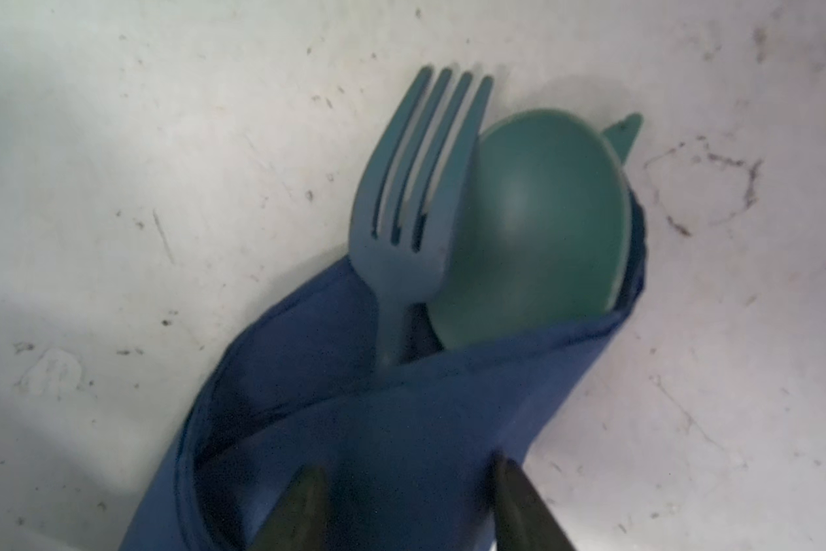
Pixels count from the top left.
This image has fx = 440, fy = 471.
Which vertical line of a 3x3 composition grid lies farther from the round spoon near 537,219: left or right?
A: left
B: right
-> A
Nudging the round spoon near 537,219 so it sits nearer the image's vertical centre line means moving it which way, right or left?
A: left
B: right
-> A
